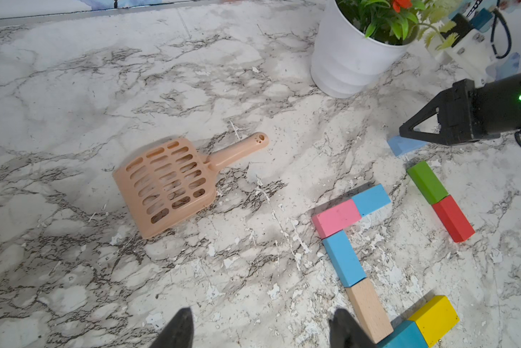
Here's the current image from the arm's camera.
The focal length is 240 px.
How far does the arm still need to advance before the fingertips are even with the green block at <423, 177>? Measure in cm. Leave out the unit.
27.0
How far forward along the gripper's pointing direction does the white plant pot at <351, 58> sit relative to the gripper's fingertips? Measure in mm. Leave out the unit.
296
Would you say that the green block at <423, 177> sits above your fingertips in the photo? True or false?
true
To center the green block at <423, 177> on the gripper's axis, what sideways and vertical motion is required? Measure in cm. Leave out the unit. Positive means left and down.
-24.9, 7.5
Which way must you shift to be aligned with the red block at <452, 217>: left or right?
right
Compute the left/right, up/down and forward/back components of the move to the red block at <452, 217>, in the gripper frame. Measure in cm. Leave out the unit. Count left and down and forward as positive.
-28.2, 11.8, 23.1
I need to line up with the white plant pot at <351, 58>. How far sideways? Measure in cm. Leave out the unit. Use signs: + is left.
-12.3
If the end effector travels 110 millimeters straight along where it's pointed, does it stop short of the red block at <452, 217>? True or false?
true
